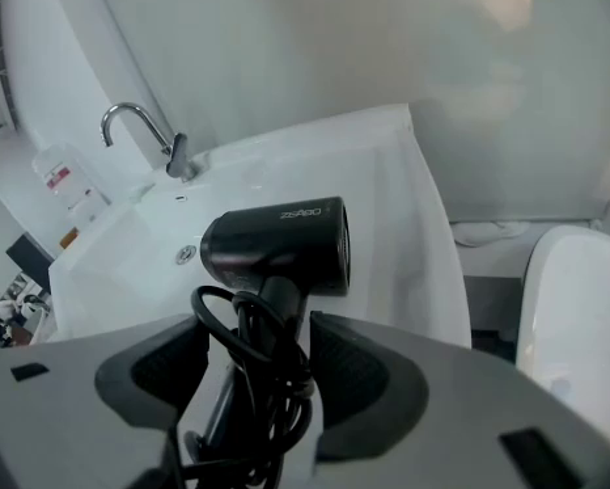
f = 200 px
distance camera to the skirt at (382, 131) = No skirt visible
lens-to-point (356, 240) distance = 0.211 meters
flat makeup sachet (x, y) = Can't see any flat makeup sachet
depth of the faucet = 0.349 meters
white sink counter position in the image = (419, 219)
